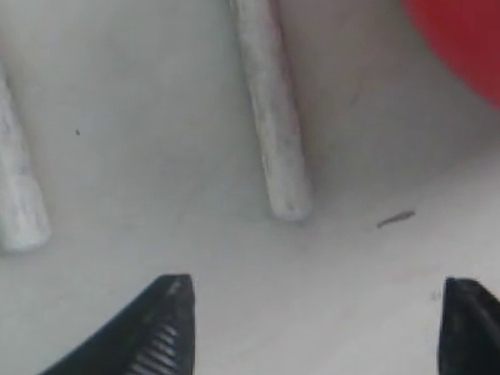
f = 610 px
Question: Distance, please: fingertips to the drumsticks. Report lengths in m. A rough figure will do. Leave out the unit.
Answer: 0.10

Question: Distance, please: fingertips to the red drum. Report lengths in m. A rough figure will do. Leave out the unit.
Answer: 0.07

